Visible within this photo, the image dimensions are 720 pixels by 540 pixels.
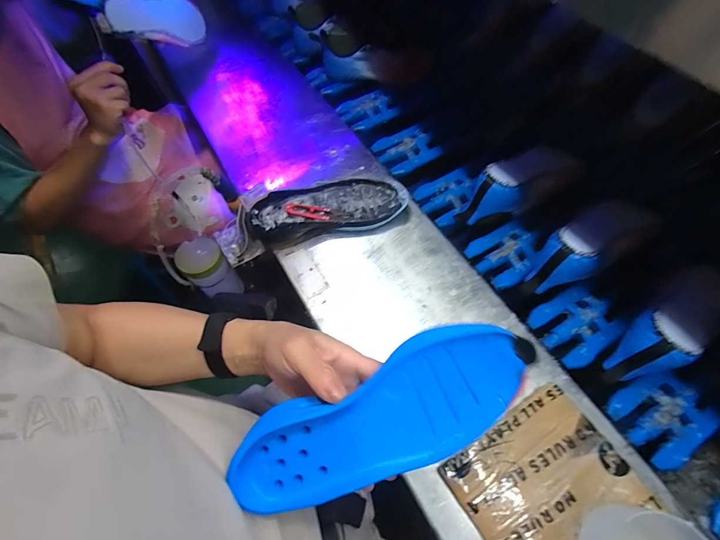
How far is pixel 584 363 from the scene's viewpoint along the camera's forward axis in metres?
0.477

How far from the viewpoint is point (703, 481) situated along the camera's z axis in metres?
0.482

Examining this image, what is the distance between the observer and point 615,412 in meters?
0.446

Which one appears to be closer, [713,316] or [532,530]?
[532,530]

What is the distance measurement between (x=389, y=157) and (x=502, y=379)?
50.4 cm

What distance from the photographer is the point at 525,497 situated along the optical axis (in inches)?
14.52

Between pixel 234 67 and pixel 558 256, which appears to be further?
pixel 234 67

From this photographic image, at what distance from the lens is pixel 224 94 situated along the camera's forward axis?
0.702m

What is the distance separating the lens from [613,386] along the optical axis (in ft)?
1.465

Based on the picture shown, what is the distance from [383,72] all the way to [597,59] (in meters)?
0.444

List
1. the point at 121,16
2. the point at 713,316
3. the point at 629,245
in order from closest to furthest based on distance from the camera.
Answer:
the point at 713,316 → the point at 629,245 → the point at 121,16

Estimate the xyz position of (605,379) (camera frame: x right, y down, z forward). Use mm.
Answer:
(317, 142, 448)

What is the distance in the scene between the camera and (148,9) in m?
0.634

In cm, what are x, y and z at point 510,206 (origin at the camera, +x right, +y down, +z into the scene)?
(24.0, -10.1, 55.1)

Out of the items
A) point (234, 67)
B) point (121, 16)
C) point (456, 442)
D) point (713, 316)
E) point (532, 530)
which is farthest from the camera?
point (234, 67)

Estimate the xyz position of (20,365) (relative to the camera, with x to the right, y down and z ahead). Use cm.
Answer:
(-20.2, 5.7, 20.6)

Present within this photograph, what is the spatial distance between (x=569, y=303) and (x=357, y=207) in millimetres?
354

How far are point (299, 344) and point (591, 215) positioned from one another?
0.467 metres

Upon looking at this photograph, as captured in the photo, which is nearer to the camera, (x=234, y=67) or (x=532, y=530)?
(x=532, y=530)

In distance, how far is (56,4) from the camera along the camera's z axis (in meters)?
0.589

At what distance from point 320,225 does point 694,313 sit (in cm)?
50.3

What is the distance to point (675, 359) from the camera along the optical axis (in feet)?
1.293

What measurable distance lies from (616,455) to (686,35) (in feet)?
2.135
